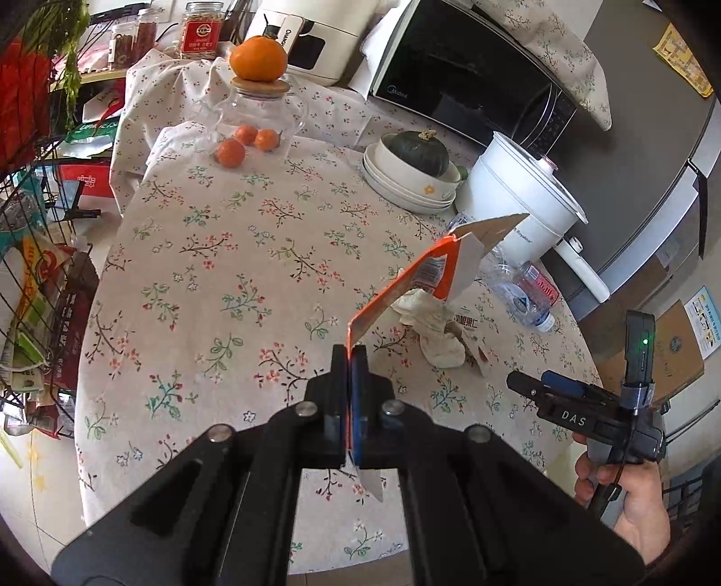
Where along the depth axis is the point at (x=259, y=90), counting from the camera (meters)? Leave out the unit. 0.277
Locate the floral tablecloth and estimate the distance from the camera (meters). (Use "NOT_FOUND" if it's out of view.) (x=216, y=271), 0.245 m
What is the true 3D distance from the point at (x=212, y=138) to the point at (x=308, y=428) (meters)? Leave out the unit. 0.434
